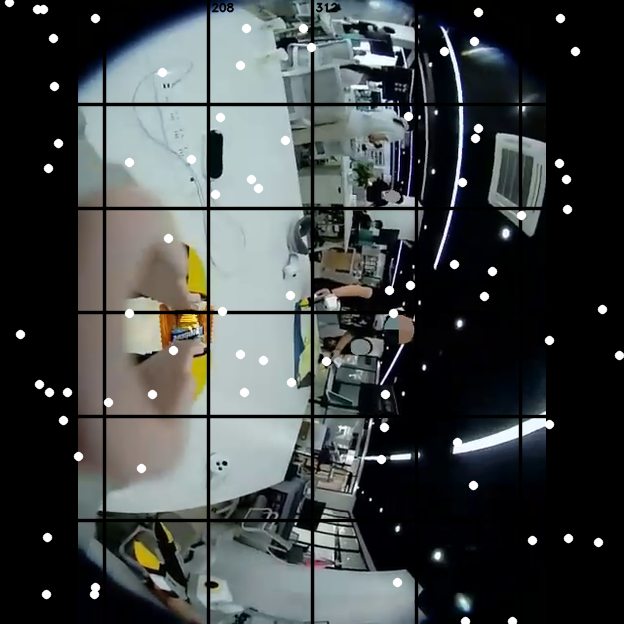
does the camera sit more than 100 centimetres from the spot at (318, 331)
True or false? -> true
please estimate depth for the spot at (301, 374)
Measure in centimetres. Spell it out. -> one hundred twenty-six centimetres
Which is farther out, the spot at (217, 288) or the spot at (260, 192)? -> the spot at (260, 192)
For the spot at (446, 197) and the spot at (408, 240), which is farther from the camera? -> the spot at (408, 240)
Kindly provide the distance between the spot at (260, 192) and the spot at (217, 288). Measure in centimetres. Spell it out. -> thirty-one centimetres
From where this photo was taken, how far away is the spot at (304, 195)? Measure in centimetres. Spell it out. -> two hundred thirty-six centimetres
